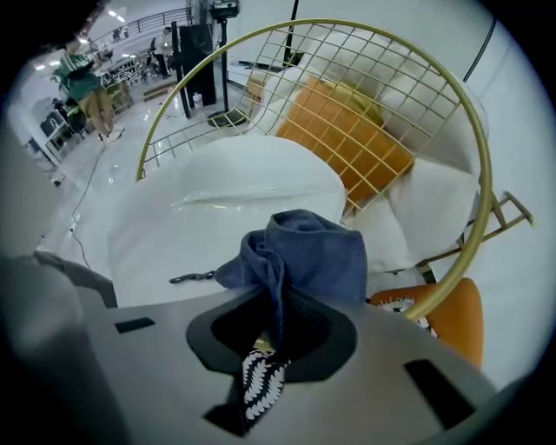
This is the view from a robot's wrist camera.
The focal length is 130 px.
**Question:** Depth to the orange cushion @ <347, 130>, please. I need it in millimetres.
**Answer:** 293 mm, roughly.

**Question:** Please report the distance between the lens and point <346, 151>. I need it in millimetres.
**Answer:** About 324 mm.

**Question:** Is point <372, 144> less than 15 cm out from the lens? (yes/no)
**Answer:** No.

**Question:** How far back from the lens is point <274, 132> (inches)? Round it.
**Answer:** The camera is 18 in from point <274, 132>.

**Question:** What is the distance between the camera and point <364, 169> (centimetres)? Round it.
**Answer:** I'd estimate 31 cm.

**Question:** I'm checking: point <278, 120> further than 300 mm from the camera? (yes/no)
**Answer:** Yes.

